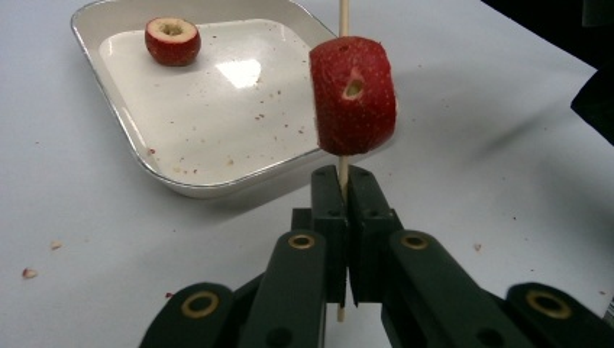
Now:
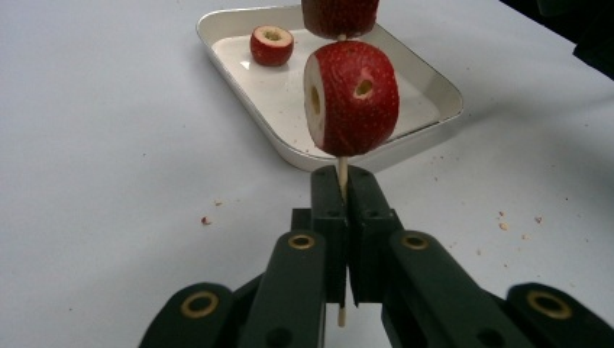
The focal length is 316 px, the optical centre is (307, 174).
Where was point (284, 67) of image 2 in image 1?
[189, 67]
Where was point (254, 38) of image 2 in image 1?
[147, 32]
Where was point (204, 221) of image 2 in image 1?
[25, 274]
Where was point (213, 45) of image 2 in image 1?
[99, 42]
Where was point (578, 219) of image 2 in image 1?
[523, 241]
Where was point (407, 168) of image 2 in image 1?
hidden
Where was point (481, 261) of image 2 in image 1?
hidden
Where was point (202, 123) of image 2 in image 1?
[63, 139]
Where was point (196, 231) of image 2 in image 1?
[10, 289]
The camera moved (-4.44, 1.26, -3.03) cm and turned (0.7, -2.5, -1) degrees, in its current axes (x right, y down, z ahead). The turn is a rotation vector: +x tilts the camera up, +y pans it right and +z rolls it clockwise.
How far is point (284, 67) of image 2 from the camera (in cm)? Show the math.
Match in image 1: (189, 67)
Lens distortion: small
With the camera's turn undone = (189, 67) rotated by (-0.7, 2.5, 1) degrees = (207, 71)
Parallax in x = 207 - 284 = -77 px
Pixels from centre = 207 - 307 = -100 px
Depth = (focal length · move right - pixels from centre · move ahead) / parallax = (316 · (-4.44) - (-100) · (-3.03)) / (-77) = (-1403.04 - 303) / (-77) = -1706.04 / (-77) = 22.2 cm
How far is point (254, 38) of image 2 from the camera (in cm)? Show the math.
Match in image 1: (147, 32)
Lens distortion: small
With the camera's turn undone = (147, 32) rotated by (-0.7, 2.5, 1) degrees = (167, 37)
Parallax in x = 167 - 254 = -87 px
Pixels from centre = 167 - 307 = -140 px
Depth = (focal length · move right - pixels from centre · move ahead) / parallax = (316 · (-4.44) - (-140) · (-3.03)) / (-87) = (-1403.04 - 424.2) / (-87) = -1827.24 / (-87) = 21.0 cm
